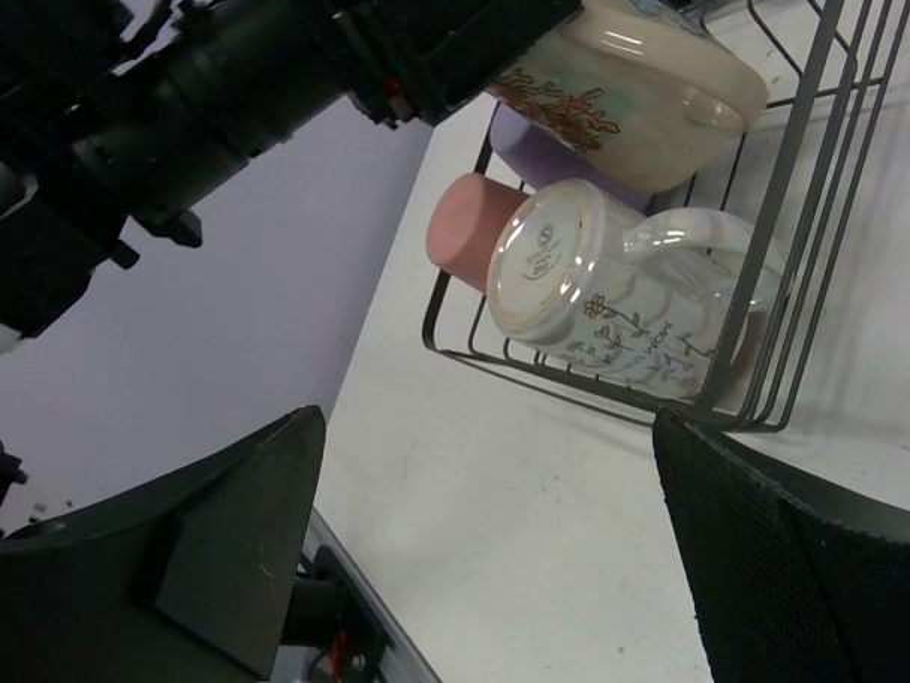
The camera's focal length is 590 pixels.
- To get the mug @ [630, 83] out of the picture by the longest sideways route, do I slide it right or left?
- left
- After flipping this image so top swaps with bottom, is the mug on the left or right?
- right
